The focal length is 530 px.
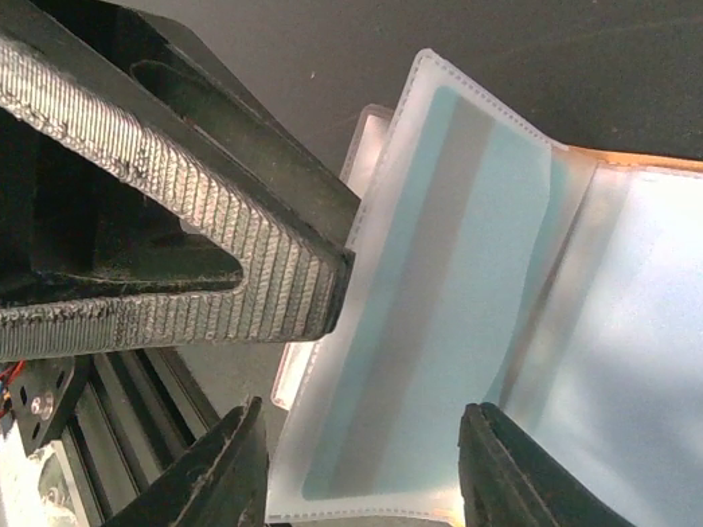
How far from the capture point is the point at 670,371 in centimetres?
11.3

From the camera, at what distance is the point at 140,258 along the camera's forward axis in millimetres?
125

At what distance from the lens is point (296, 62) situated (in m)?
0.229

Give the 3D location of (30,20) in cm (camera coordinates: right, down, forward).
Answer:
(-4.8, -3.6, 7.7)

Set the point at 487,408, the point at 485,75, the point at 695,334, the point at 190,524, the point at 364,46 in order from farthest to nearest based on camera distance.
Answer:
the point at 364,46
the point at 485,75
the point at 695,334
the point at 487,408
the point at 190,524

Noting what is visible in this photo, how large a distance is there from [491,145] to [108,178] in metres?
0.089

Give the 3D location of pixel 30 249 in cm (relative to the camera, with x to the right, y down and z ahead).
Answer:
(-6.0, -0.3, 9.6)

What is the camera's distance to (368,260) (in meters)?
0.098

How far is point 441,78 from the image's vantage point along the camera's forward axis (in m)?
0.097

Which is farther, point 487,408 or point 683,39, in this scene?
point 683,39

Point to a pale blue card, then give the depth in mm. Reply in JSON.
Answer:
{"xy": [448, 287], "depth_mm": 114}

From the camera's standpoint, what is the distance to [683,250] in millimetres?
114

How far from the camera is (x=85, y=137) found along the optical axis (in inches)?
2.94

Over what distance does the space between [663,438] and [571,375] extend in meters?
0.022

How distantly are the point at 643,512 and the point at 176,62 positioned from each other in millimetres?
138

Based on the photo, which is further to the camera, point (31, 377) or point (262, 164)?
point (31, 377)

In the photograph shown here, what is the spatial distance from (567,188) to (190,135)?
0.094 m

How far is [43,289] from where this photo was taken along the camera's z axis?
3.55 inches
